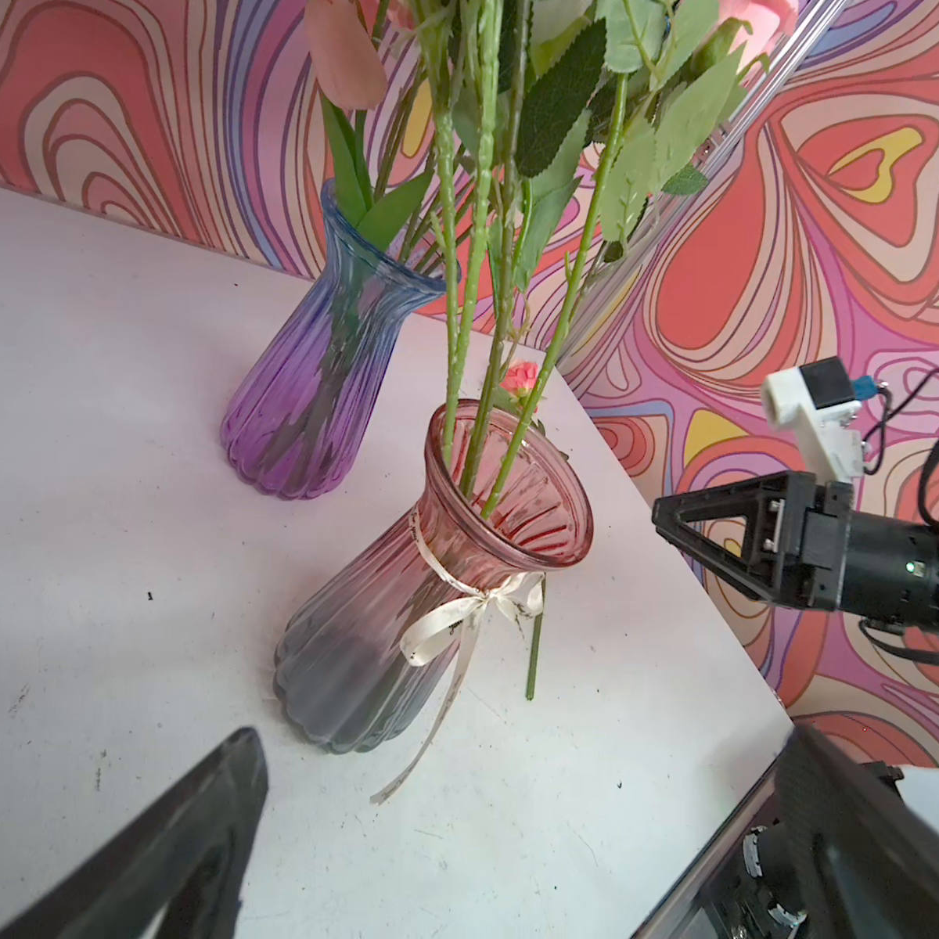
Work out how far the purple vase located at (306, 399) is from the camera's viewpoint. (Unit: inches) 15.2in
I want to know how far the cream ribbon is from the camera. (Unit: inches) 10.6in
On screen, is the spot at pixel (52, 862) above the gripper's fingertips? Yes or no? no
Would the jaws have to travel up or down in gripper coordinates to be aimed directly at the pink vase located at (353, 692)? down
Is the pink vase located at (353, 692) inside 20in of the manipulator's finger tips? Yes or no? yes
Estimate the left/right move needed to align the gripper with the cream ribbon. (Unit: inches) 1.3in left
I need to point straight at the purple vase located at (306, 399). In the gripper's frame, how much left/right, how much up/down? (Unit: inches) 6.1in left / 1.9in down
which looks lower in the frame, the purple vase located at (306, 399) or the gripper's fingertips the gripper's fingertips
